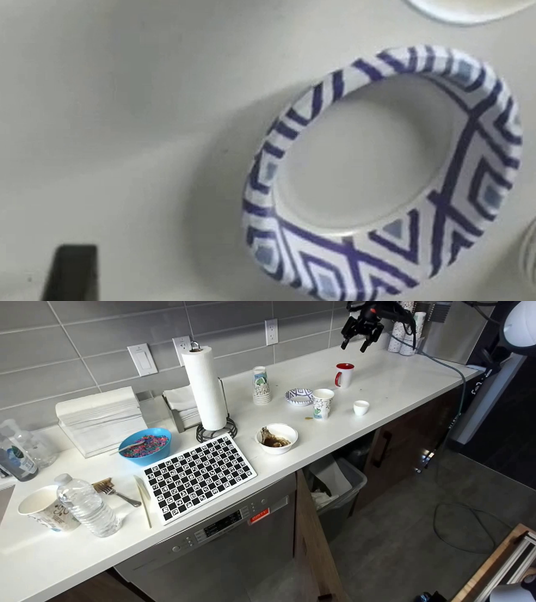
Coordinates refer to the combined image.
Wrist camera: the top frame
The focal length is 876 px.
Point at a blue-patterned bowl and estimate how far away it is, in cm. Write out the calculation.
Pixel: (476, 184)
Endpoints: (265, 273), (498, 76)
Span in pixels = sqrt((498 - 265)^2 + (273 - 76)^2) = 305 px
Physical span: about 14.9 cm
Depth = focal length * physical span / span in pixels = 876 * 14.9 / 305 = 42.8 cm
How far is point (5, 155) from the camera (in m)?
0.418
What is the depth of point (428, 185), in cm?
49.0
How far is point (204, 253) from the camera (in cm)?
48.4
